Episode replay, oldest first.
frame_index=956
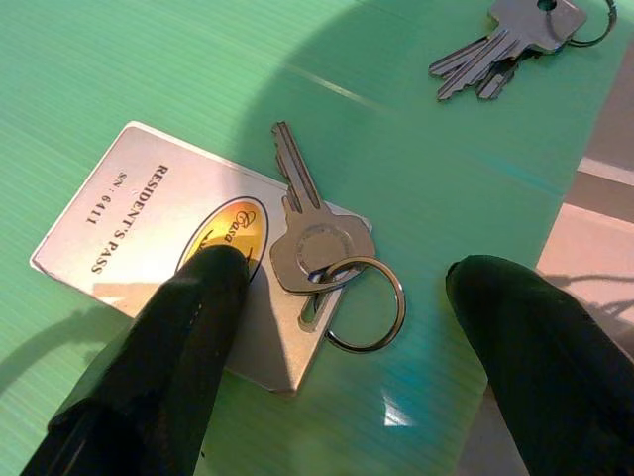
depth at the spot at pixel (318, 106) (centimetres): 13.5
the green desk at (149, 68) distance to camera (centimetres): 14.3
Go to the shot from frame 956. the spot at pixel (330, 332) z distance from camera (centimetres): 10.5
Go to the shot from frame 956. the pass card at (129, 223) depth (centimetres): 11.5
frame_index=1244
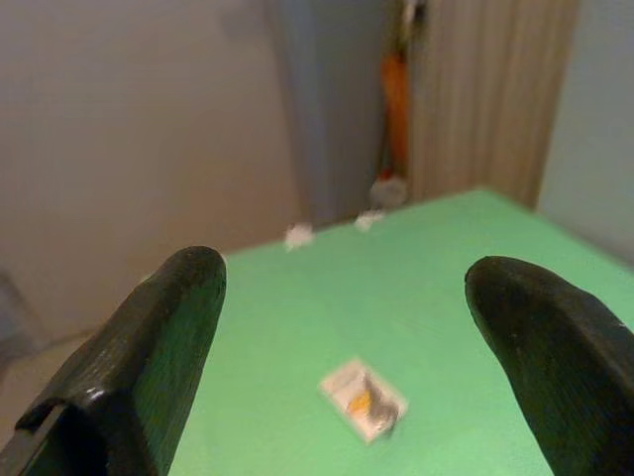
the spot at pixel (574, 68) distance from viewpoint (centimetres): 50.3
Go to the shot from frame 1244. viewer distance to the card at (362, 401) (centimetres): 37.5
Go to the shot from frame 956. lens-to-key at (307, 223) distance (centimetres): 11.1
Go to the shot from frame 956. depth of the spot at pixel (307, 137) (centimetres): 13.0
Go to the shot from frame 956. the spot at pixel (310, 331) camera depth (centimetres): 10.2
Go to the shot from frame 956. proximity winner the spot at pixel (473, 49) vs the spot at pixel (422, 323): spot at pixel (422, 323)
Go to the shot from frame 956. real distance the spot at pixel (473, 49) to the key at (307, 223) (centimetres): 8.5
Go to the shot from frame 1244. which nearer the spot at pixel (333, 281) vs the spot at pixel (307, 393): spot at pixel (307, 393)
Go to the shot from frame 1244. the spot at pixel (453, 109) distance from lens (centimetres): 88.2
